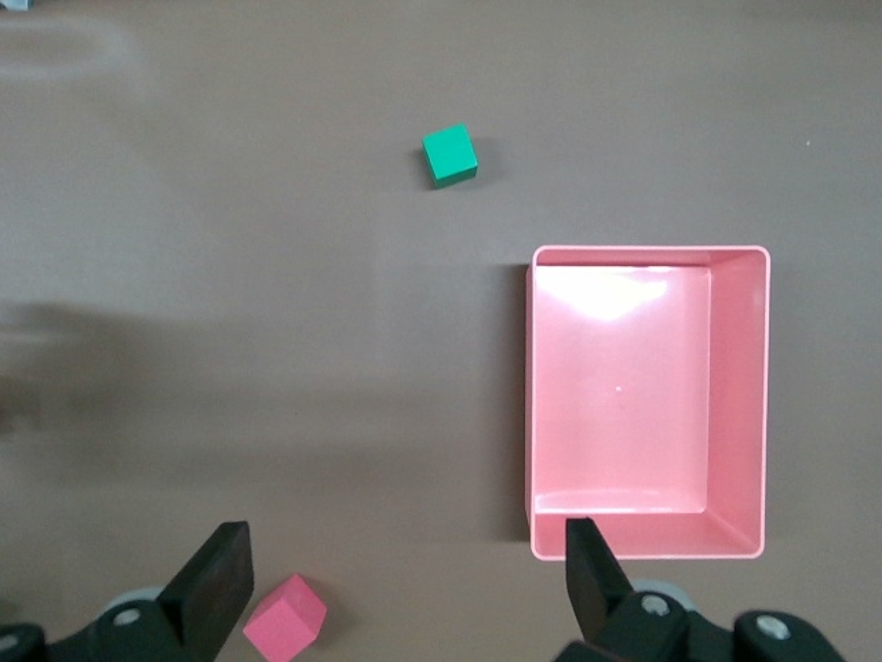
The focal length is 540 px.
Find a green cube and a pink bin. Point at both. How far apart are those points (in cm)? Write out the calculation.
Green cube: pixel (448, 148), depth ~ 57.7 cm
Pink bin: pixel (648, 337), depth ~ 63.1 cm
Offset in the image plane ~ 31.4 cm
Depth offset = 63.1 - 57.7 = 5.4 cm
Distance = sqrt(offset in the image plane**2 + depth offset**2) = sqrt(31.4**2 + 5.4**2) = 31.9 cm
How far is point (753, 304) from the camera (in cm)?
55.2
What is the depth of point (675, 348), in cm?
63.1
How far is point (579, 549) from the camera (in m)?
0.13
